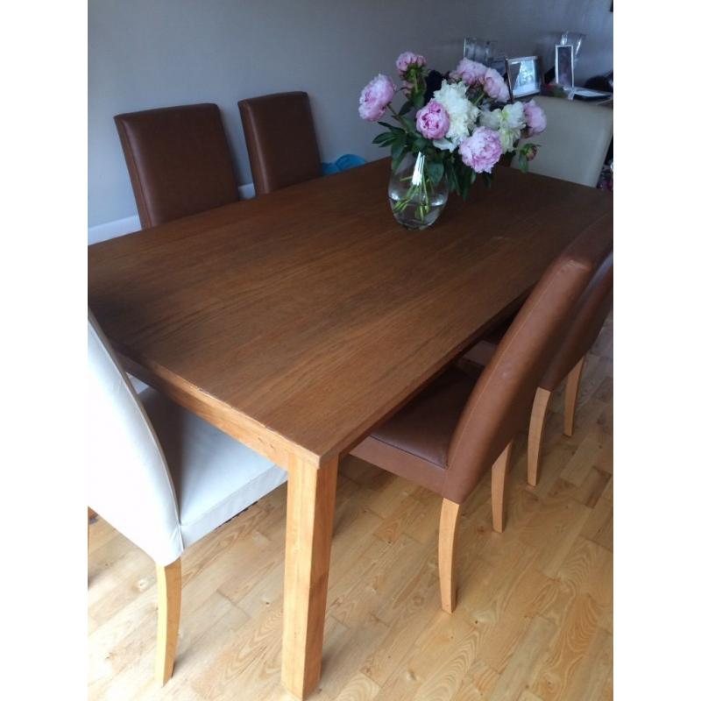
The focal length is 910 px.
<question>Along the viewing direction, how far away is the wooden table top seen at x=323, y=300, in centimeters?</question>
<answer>Approximately 228.1 cm.</answer>
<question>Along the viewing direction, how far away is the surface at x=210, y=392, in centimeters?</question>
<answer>Approximately 195.2 cm.</answer>
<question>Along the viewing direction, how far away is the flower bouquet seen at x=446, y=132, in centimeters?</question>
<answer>Approximately 242.7 cm.</answer>
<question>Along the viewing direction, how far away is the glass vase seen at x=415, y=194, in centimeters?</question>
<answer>Approximately 262.2 cm.</answer>
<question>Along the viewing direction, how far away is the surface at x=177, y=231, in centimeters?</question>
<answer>Approximately 255.7 cm.</answer>
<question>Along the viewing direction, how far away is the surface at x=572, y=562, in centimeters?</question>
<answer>Approximately 264.0 cm.</answer>
